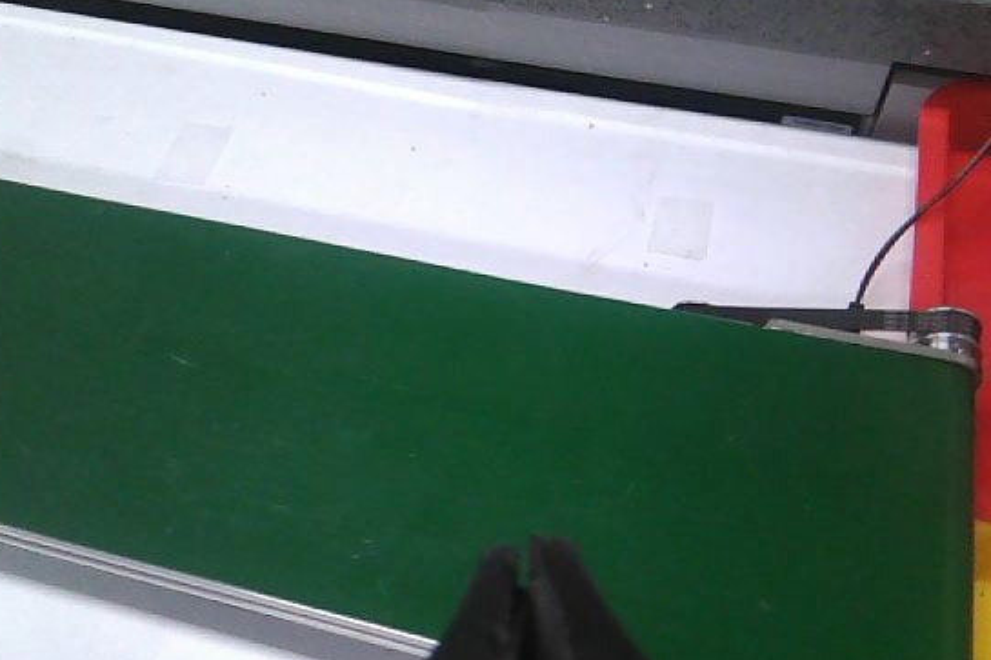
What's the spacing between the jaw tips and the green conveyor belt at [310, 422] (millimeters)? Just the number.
231
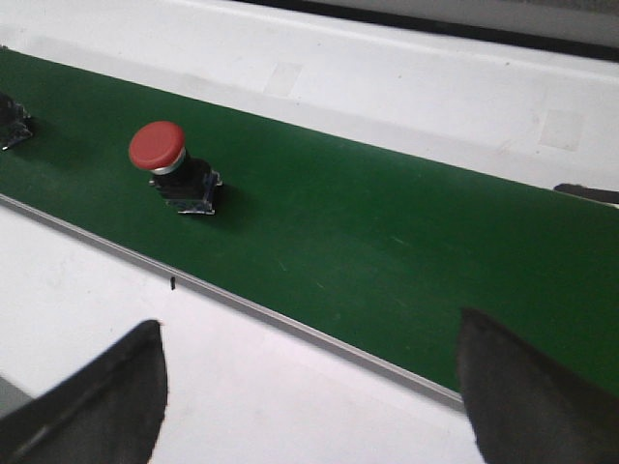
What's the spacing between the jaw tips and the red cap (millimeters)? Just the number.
223
